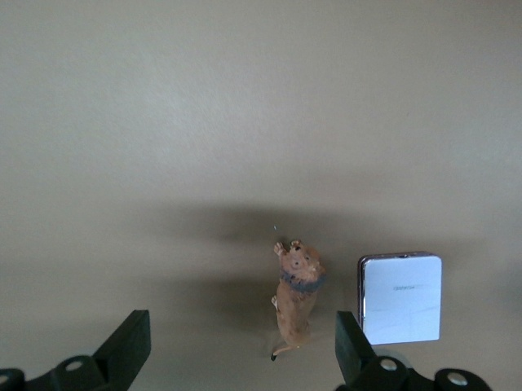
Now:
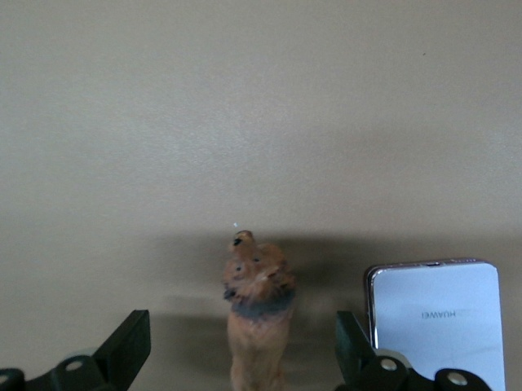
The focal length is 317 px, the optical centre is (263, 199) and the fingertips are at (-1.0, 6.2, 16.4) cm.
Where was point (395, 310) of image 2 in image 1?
[377, 285]
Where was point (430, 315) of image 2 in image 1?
[398, 288]
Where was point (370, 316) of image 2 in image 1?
[361, 289]
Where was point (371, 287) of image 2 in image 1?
[363, 270]
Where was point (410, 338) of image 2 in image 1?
[385, 302]
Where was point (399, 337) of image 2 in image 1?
[378, 302]
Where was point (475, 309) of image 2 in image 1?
[426, 284]
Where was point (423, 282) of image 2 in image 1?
[396, 268]
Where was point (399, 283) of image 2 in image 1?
[381, 268]
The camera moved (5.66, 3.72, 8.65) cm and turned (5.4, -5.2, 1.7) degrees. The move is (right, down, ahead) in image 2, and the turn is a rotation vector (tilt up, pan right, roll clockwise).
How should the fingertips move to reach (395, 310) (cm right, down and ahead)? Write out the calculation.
In image 1: (377, 285)
Lens distortion: small
Without the rotation = (377, 285) rotated by (-5.4, 5.2, -1.7) degrees = (418, 318)
Shift in x = 418 - 395 = 23 px
Pixels from centre = 418 - 263 = 155 px
Depth = (focal length × move right - pixels from centre × move ahead) / shift = (317 × 5.66 - 155 × 8.65) / 23 = (1794.22 - 1340.75) / 23 = 453.47 / 23 = 19.7 cm
Right of the camera = (x - centre x) × depth / focal length = (395 - 263) × 19.7 / 317 = 8.2 cm
Down from the camera = (y - centre y) × depth / focal length = (310 - 199) × 19.7 / 317 = 6.9 cm
Offset = (right, down, depth) - fingertips = (8.2, 6.9, 19.7) - (-1.0, 6.2, 16.4) = (9.2, 0.7, 3.3) cm
Would closing now pinch that exact spot? no
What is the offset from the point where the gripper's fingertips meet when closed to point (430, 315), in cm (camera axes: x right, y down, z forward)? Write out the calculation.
In image 1: (398, 288)
Lens distortion: small
Without the rotation = (398, 288) rotated by (-5.4, 5.2, -1.7) degrees = (442, 321)
Shift in x = 442 - 430 = 12 px
Pixels from centre = 442 - 263 = 179 px
Depth = (focal length × move right - pixels from centre × move ahead) / shift = (317 × 5.66 - 179 × 8.65) / 12 = (1794.22 - 1548.35) / 12 = 245.87 / 12 = 20.5 cm
Right of the camera = (x - centre x) × depth / focal length = (430 - 263) × 20.5 / 317 = 10.8 cm
Down from the camera = (y - centre y) × depth / focal length = (315 - 199) × 20.5 / 317 = 7.5 cm
Offset = (right, down, depth) - fingertips = (10.8, 7.5, 20.5) - (-1.0, 6.2, 16.4) = (11.8, 1.3, 4.1) cm
Would closing now pinch that exact spot? no
